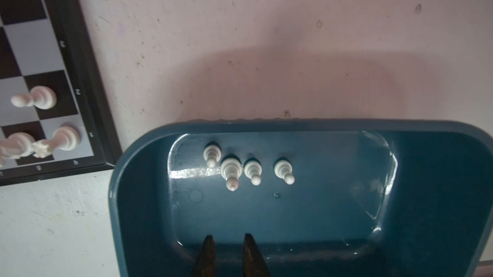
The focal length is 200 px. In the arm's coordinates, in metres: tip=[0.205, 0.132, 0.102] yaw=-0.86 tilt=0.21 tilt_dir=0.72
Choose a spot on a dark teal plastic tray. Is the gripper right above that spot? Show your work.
Dark teal plastic tray: at (372, 235)
Going straight down, the gripper lands at: (224, 176)
Error right in the picture ≈ 0.152 m
Error up in the picture ≈ -0.074 m
Picture right, in the arm's axes = (cos(yaw), sin(yaw)) = (cos(-0.86), sin(-0.86)) = (0.652, -0.758)
Picture up, in the arm's axes = (-sin(yaw), cos(yaw)) = (0.758, 0.652)
Move = error right × picture right + error up × picture up = 0.152 × (0.652, -0.758) + (-0.074) × (0.758, 0.652) = (0.043, -0.163) m
New position = tip + move = (0.205, 0.132) + (0.043, -0.163) = (0.248, -0.031) m
Distance to move = √(0.043² + (-0.163)²) = 0.169 m
Lined up (within 0.02 m)? 0.169 ≥ 0.02, so no
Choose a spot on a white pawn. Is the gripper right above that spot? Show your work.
White pawn: at (40, 98)
Going straight down, the gripper lands at: (224, 176)
Error right in the picture ≈ -0.131 m
Error up in the picture ≈ 0.061 m
Picture right, in the arm's axes = (cos(yaw), sin(yaw)) = (cos(-0.86), sin(-0.86)) = (0.652, -0.758)
Picture up, in the arm's axes = (-sin(yaw), cos(yaw)) = (0.758, 0.652)
Move = error right × picture right + error up × picture up = -0.131 × (0.652, -0.758) + 0.061 × (0.758, 0.652) = (-0.039, 0.139) m
New position = tip + move = (0.205, 0.132) + (-0.039, 0.139) = (0.166, 0.271) m
Distance to move = √((-0.039)² + 0.139²) = 0.144 m
Lined up (within 0.02 m)? 0.144 ≥ 0.02, so no
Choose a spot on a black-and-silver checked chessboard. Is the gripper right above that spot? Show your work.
Black-and-silver checked chessboard: at (23, 45)
Going straight down, the gripper lands at: (224, 176)
Error right in the picture ≈ -0.143 m
Error up in the picture ≈ 0.095 m
Picture right, in the arm's axes = (cos(yaw), sin(yaw)) = (cos(-0.86), sin(-0.86)) = (0.652, -0.758)
Picture up, in the arm's axes = (-sin(yaw), cos(yaw)) = (0.758, 0.652)
Move = error right × picture right + error up × picture up = -0.143 × (0.652, -0.758) + 0.095 × (0.758, 0.652) = (-0.021, 0.170) m
New position = tip + move = (0.205, 0.132) + (-0.021, 0.170) = (0.184, 0.302) m
Distance to move = √((-0.021)² + 0.170²) = 0.171 m
Lined up (within 0.02 m)? 0.171 ≥ 0.02, so no
